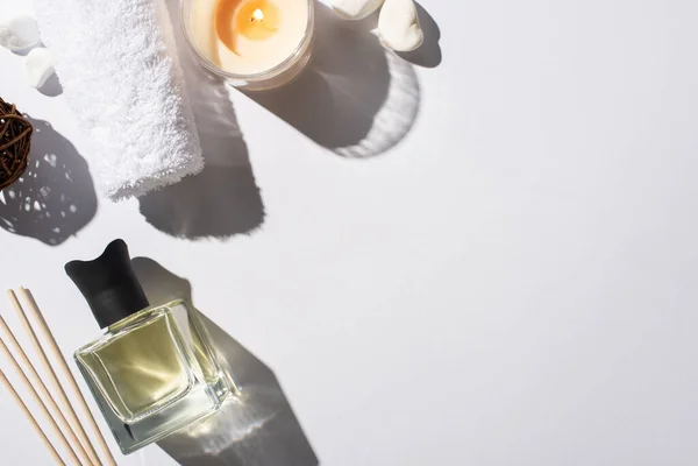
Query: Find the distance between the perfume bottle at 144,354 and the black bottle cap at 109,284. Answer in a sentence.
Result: The distance is about 0.046 m.
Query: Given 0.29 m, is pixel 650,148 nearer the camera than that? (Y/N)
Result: N
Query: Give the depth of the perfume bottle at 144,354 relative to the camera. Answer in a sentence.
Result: It's about 0.599 m away.
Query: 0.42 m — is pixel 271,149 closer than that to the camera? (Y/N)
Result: N
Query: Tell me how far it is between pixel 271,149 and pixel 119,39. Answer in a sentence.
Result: I get 0.107 m.
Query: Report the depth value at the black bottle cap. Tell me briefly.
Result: 0.577 m, roughly.
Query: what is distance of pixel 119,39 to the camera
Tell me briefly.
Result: Roughly 0.554 m from the viewpoint.
